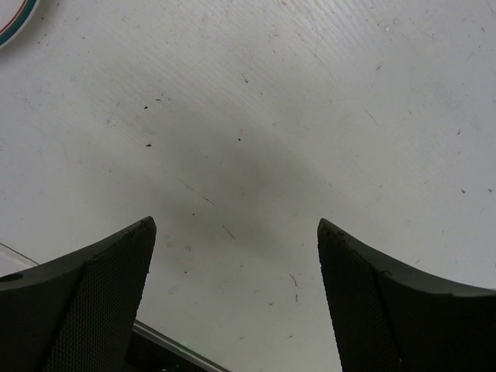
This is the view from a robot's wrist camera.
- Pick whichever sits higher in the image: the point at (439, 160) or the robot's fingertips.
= the point at (439, 160)
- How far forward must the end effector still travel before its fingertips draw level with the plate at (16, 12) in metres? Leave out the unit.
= 0.114
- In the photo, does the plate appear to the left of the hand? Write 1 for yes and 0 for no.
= 1
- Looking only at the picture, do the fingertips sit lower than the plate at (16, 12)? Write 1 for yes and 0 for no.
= 1
